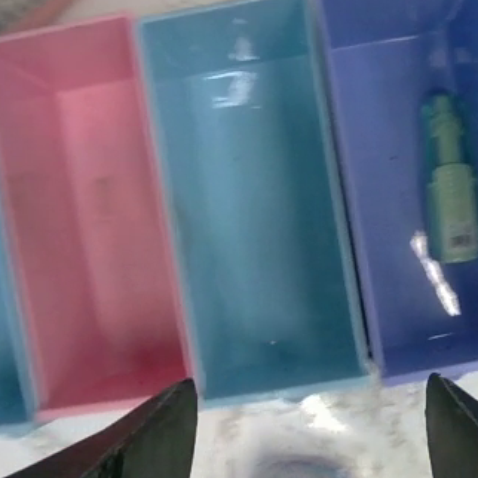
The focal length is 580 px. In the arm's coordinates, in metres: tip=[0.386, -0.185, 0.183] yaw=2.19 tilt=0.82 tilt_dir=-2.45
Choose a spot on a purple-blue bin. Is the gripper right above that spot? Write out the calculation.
Purple-blue bin: pixel (407, 33)
Where the gripper would land: (338, 333)
Gap right in the image: about 0.036 m
Gap up in the image: about 0.155 m
Image right, in the arm's axes = (cos(yaw), sin(yaw)) = (cos(2.19), sin(2.19)) = (-0.580, 0.814)
Image up, in the arm's axes = (-sin(yaw), cos(yaw)) = (-0.814, -0.580)
Move = gap right * image right + gap up * image up = 0.036 * (-0.580, 0.814) + 0.155 * (-0.814, -0.580) = (-0.147, -0.061) m
Goal = tip + move = (0.386, -0.185) + (-0.147, -0.061) = (0.239, -0.246) m
Distance to move = sqrt((-0.147)^2 + (-0.061)^2) = 0.159 m
Lined up (within 0.02 m)? 0.159 >= 0.02, so no
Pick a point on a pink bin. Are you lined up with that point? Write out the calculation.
Pink bin: pixel (77, 181)
Where the gripper would land: (338, 333)
Gap right in the image: about -0.146 m
Gap up in the image: about 0.085 m
Image right, in the arm's axes = (cos(yaw), sin(yaw)) = (cos(2.19), sin(2.19)) = (-0.580, 0.814)
Image up, in the arm's axes = (-sin(yaw), cos(yaw)) = (-0.814, -0.580)
Move = gap right * image right + gap up * image up = -0.146 * (-0.580, 0.814) + 0.085 * (-0.814, -0.580) = (0.015, -0.168) m
Goal = tip + move = (0.386, -0.185) + (0.015, -0.168) = (0.401, -0.353) m
Distance to move = sqrt(0.015^2 + (-0.168)^2) = 0.169 m
Lined up (within 0.02 m)? 0.169 >= 0.02, so no
